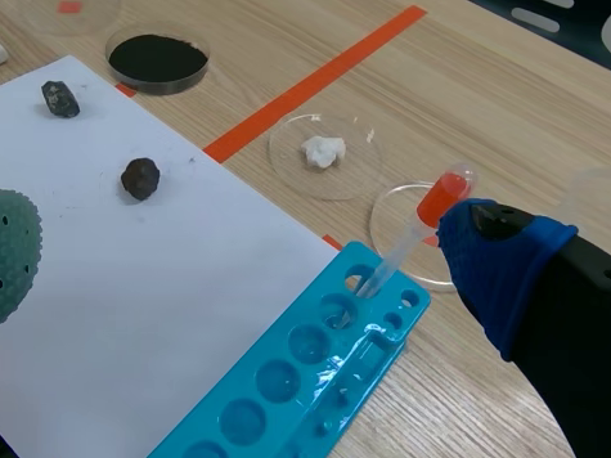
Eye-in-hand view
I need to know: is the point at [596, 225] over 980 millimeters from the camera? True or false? False
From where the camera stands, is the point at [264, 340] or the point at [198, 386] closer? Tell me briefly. The point at [264, 340], I think.
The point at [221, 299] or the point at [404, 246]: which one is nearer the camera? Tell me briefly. Pretty sure it's the point at [404, 246].
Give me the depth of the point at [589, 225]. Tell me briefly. Estimated at 399 millimeters.
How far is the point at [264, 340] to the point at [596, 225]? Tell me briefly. Around 306 millimeters, point to point.
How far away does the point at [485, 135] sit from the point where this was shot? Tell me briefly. The depth is 442 millimeters.
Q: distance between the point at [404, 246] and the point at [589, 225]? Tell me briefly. I'd say 257 millimeters.
